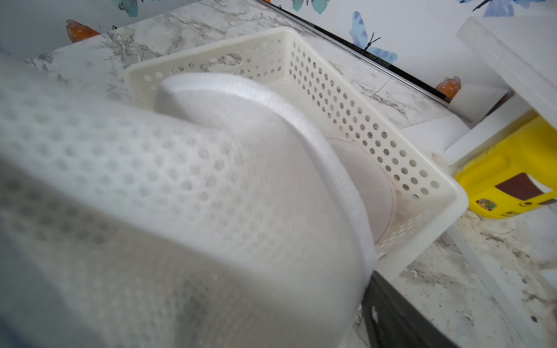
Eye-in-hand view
Say the yellow bottle at (507,180) is blown rightward. Does it drift toward the middle or the edge of the image?
the edge
For a narrow frame that holds only half the photo, left or right, which half should go in so the yellow bottle at (507,180) is excluded?
left
